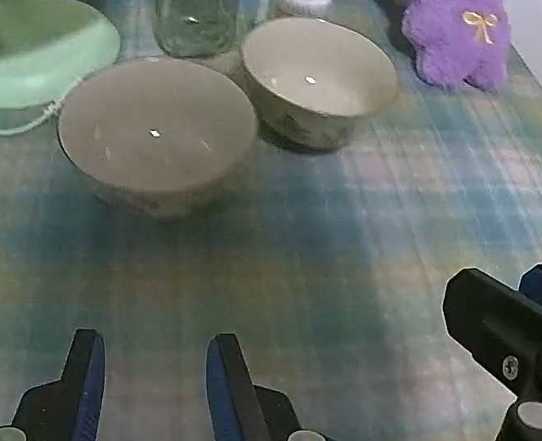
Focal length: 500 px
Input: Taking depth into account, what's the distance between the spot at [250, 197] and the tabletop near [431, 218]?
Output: Around 15 centimeters
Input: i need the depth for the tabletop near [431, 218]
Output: Around 39 centimeters
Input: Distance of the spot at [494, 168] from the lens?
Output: Around 44 centimeters
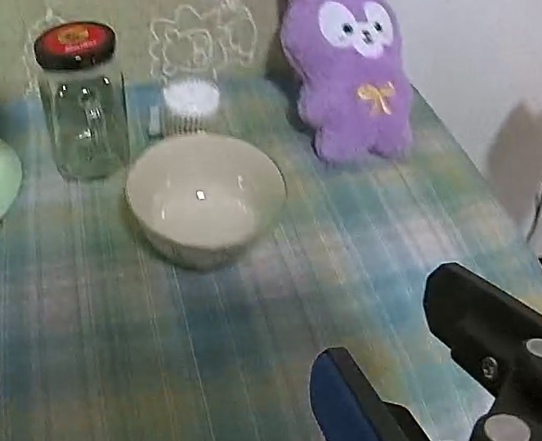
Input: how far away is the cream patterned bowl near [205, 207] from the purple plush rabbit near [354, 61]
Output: Around 21 centimeters
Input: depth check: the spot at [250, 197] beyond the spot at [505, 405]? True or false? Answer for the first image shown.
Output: True
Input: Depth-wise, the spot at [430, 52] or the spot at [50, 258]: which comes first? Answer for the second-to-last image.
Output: The spot at [50, 258]
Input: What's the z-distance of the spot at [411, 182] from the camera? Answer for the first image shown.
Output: Around 40 centimeters
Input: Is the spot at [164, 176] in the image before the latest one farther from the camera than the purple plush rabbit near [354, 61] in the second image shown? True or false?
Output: False
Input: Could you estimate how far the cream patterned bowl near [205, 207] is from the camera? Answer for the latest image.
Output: Around 42 centimeters
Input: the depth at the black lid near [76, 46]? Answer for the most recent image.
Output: Around 38 centimeters
